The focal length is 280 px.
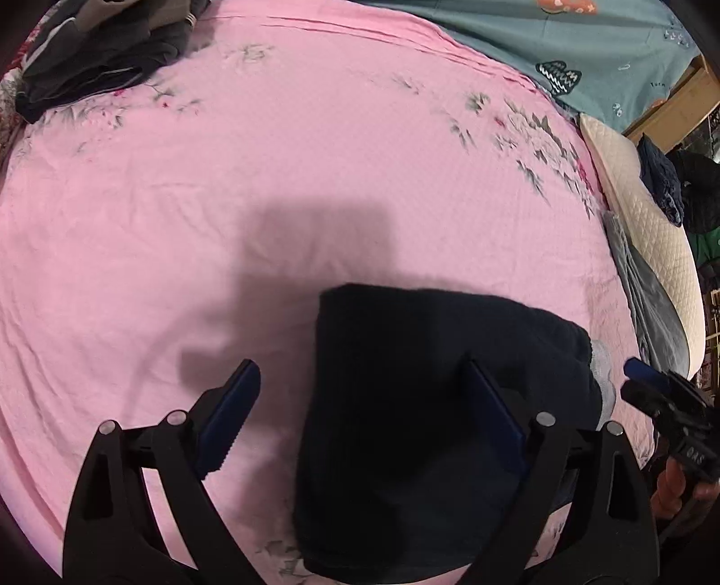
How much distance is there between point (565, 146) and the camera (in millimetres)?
356

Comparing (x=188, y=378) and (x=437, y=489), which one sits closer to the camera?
(x=437, y=489)

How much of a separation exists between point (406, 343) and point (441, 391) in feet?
0.091

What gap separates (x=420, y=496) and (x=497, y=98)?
0.464m

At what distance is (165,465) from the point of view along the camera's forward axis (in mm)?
45

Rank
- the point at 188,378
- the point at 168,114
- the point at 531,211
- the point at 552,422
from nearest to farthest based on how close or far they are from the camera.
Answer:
the point at 552,422, the point at 188,378, the point at 168,114, the point at 531,211

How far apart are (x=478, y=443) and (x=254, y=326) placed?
5.22 inches

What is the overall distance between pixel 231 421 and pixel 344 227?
13.5 centimetres

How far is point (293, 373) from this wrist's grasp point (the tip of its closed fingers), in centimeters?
4.0

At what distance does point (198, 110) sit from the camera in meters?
0.169

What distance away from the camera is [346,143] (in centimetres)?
19.9

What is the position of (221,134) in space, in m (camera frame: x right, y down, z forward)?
(-0.106, -0.116, 0.170)

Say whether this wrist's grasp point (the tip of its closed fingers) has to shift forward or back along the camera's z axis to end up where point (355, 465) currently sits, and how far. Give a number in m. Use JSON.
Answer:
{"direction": "back", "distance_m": 0.027}

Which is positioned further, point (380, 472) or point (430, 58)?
point (430, 58)

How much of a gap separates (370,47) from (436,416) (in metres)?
0.382

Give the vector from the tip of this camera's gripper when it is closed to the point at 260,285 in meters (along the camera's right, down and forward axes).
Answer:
(-0.057, -0.035, 0.022)

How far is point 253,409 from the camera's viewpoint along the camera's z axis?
0.428 feet

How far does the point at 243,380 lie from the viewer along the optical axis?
9.7 cm

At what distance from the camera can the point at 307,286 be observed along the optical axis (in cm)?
16.1

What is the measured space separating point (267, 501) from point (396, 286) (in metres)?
0.156

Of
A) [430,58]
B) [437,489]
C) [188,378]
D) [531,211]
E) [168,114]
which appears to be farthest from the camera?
[430,58]

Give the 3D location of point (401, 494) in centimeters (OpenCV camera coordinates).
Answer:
(1.9, 9.4, 9.9)

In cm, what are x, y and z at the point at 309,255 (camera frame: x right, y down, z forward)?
(-3.1, -1.9, 16.6)

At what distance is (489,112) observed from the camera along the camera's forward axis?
286mm

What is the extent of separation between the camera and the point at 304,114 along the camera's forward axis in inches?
7.70

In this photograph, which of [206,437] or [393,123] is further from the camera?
[393,123]

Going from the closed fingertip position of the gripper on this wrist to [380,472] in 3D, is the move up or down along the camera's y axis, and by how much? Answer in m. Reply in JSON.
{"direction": "down", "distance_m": 0.047}
